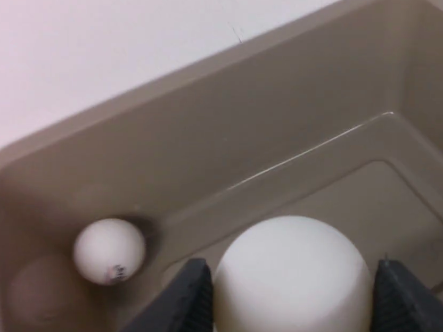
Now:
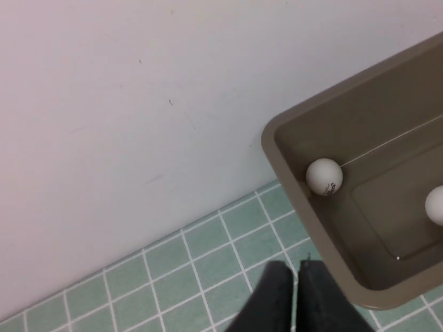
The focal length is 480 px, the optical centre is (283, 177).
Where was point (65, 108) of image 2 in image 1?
out of view
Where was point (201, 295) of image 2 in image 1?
out of view
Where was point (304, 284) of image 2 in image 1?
on the gripper
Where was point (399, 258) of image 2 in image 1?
out of view
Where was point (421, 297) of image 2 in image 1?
out of view
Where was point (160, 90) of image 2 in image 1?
out of view
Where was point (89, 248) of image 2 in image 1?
out of view
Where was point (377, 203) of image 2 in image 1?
hidden
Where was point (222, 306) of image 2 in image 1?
out of view
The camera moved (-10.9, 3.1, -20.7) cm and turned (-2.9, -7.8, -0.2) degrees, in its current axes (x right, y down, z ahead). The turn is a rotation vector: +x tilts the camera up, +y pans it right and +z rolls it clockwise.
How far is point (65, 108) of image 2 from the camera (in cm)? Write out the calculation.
In image 1: out of view, so can't triangulate
Depth ~ 38.7 cm
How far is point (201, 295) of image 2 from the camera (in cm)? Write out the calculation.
In image 1: out of view, so can't triangulate
Depth ~ 49.7 cm
